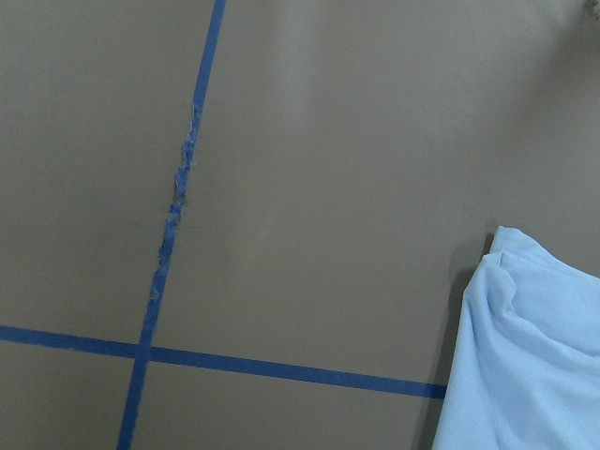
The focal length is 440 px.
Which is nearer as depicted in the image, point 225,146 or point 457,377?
point 457,377

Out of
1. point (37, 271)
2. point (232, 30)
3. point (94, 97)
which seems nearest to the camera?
point (37, 271)

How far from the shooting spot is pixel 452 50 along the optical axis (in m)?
0.410

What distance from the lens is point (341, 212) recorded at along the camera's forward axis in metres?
0.356

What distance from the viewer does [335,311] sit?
33.3 cm

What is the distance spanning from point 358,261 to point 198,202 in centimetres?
13.5

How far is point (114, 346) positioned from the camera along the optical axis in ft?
1.025

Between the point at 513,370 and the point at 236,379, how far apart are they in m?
0.206

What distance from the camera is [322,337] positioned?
0.327m

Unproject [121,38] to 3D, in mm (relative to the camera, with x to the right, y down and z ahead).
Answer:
(-156, -165, 380)

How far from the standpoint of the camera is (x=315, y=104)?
14.98 inches

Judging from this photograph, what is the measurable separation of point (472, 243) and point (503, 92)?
0.151 metres

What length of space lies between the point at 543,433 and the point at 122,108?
1.361 ft

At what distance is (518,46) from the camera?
418mm

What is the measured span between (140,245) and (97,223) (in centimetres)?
3.7

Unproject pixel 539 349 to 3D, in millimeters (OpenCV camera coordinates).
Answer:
(183, 93, 333)

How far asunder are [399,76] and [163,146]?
0.715 ft

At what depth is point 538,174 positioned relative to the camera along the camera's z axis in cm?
38.3

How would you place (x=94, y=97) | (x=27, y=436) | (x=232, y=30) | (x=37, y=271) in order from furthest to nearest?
(x=232, y=30), (x=94, y=97), (x=37, y=271), (x=27, y=436)

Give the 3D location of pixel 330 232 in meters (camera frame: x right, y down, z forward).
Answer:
(0.024, 0.004, 0.350)

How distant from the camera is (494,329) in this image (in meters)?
0.331

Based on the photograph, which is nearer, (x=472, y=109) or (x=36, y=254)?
(x=36, y=254)

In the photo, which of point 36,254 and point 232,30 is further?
point 232,30
